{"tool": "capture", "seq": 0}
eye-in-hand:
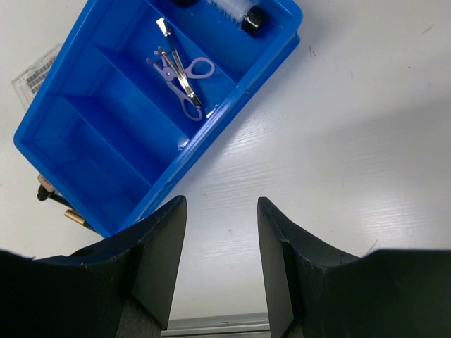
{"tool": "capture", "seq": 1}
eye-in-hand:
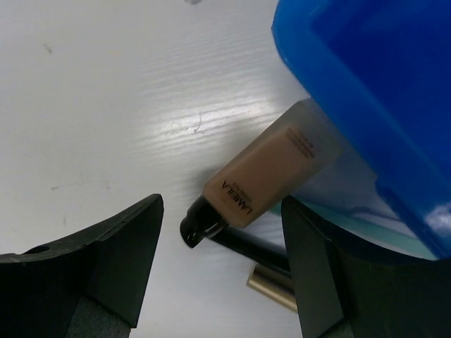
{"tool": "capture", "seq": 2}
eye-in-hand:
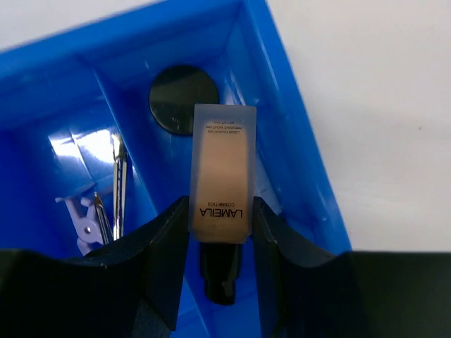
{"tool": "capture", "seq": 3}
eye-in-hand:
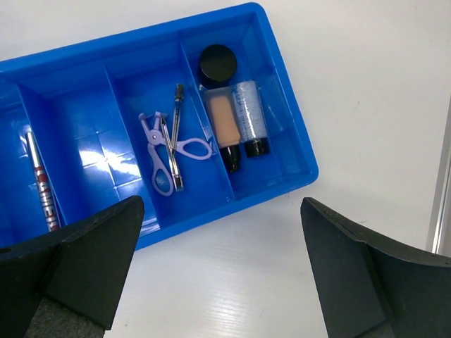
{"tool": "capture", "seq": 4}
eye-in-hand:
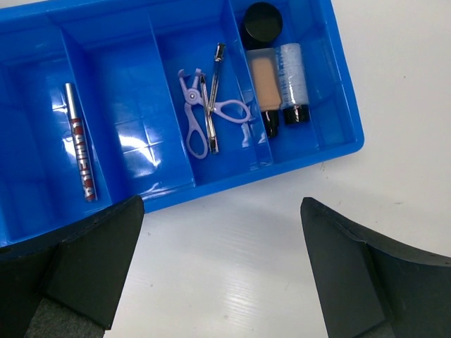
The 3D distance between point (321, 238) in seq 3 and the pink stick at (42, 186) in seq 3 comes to 31.0 centimeters.
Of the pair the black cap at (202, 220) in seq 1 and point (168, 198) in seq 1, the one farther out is point (168, 198) in seq 1.
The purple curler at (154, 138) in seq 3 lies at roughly 32.1 centimeters from the camera.
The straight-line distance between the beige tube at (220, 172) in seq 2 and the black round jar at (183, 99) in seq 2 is 6.7 centimeters.
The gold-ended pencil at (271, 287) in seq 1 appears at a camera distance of 17.1 centimeters.
